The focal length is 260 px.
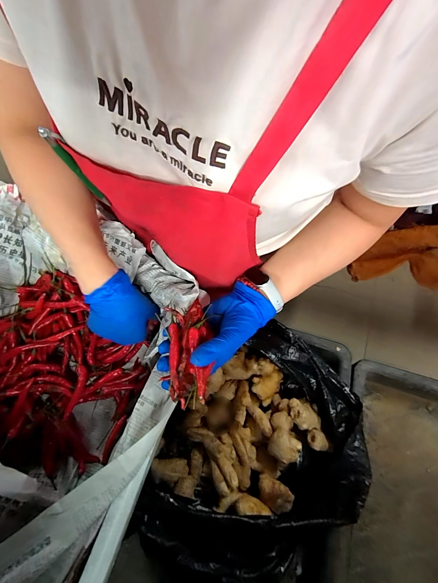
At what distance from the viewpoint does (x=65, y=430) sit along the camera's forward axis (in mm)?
379

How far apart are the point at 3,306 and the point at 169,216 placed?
356 mm

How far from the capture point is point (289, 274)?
1.103 ft

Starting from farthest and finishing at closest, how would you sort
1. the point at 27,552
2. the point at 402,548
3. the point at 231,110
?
the point at 402,548 → the point at 27,552 → the point at 231,110

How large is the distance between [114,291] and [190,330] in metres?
0.105

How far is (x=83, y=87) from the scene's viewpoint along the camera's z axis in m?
0.184

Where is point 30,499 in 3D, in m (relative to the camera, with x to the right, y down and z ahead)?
(-0.220, 0.243, 0.293)

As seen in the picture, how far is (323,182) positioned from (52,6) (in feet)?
0.655

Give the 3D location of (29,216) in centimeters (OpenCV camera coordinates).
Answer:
(-30.2, -12.0, 40.4)

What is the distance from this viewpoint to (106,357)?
422mm

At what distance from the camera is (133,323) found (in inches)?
13.35

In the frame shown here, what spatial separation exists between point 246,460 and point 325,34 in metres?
0.559

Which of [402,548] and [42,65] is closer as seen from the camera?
[42,65]

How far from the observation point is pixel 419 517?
0.506m

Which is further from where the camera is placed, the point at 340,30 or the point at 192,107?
the point at 192,107

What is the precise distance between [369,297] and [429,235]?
41.1 centimetres

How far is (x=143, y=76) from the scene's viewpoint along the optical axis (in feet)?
0.524

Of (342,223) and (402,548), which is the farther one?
(402,548)

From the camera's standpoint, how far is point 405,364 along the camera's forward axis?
1218 mm

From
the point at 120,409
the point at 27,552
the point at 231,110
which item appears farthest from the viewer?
the point at 120,409

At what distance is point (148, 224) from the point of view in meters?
0.307

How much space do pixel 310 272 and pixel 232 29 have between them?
0.249 metres

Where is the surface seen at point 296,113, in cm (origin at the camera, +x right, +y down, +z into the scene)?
(4.5, -10.4, 15.2)
